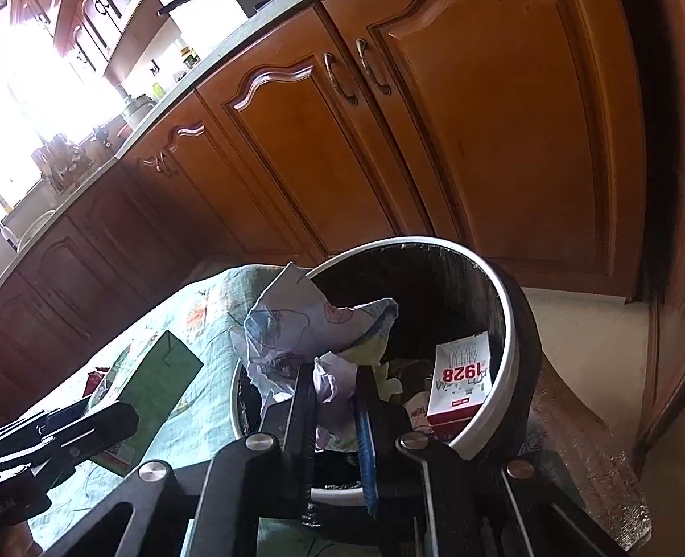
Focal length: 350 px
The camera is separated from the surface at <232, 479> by 6.3 centimeters.
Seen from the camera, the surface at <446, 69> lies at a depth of 43.3 centimeters.
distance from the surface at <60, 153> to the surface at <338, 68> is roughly 166.2 centimeters
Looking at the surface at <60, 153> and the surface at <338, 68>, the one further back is the surface at <60, 153>.
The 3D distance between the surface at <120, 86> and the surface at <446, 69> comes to 219.4 centimeters.
